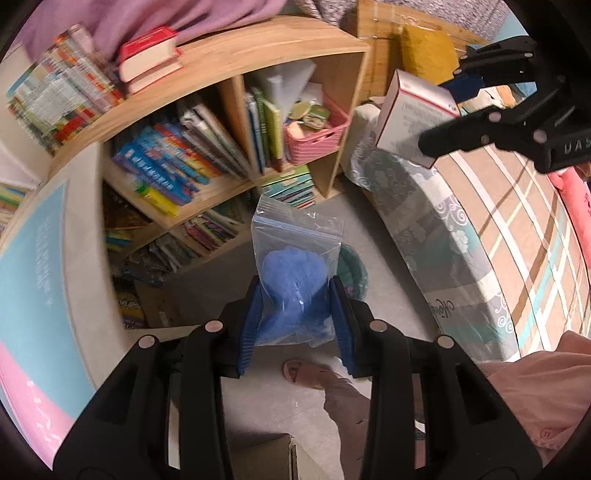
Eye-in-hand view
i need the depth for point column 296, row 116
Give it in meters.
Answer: Point column 296, row 116 appears at a camera distance of 0.590 meters.
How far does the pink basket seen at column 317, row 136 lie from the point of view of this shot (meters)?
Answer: Looking through the camera, the pink basket seen at column 317, row 136 is about 0.523 meters away.
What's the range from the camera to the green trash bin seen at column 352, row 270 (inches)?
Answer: From the viewpoint of this photo, the green trash bin seen at column 352, row 270 is 28.3 inches away.
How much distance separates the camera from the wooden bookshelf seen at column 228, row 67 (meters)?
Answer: The z-distance from the camera to the wooden bookshelf seen at column 228, row 67 is 0.289 meters.
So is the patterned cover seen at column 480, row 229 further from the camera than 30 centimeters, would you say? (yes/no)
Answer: Yes.
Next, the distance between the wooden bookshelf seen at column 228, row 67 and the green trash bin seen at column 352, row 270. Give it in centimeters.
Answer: In the real scene, the wooden bookshelf seen at column 228, row 67 and the green trash bin seen at column 352, row 270 are separated by 65.1 centimeters, point to point.
